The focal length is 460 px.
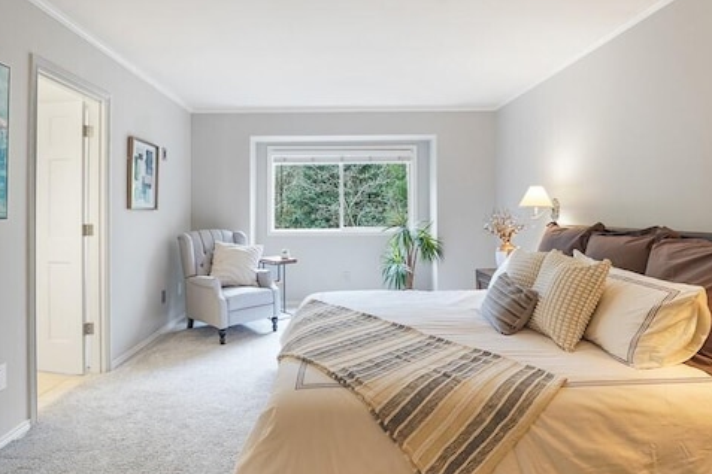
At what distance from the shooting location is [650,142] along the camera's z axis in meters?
2.90

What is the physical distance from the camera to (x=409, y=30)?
320 centimetres

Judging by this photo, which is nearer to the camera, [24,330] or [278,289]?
[24,330]

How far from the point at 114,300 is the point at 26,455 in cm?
148

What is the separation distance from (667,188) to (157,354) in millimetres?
3866

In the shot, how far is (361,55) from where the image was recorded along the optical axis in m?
3.67

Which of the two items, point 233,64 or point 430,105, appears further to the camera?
point 430,105

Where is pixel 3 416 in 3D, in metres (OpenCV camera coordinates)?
(-1.85, 0.94, 2.32)

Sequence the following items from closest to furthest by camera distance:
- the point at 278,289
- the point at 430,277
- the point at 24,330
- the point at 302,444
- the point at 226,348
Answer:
the point at 302,444, the point at 24,330, the point at 226,348, the point at 278,289, the point at 430,277

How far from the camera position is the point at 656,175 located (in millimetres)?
2857

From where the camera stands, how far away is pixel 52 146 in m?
3.44

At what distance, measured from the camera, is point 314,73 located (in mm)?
4105

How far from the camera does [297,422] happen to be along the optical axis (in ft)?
4.76

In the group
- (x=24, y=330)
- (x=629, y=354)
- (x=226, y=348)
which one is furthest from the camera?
(x=226, y=348)

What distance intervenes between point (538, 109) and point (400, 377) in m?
3.59

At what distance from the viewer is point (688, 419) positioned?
1.52m

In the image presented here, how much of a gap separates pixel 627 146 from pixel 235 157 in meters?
3.98

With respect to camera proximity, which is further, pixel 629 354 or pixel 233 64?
pixel 233 64

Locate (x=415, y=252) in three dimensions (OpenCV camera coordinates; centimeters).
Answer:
(72, 20, 571)

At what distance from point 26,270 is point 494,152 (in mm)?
4693

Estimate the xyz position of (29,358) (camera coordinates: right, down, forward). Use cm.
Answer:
(-186, 69, 254)

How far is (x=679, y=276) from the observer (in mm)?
2037

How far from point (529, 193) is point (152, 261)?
11.2ft
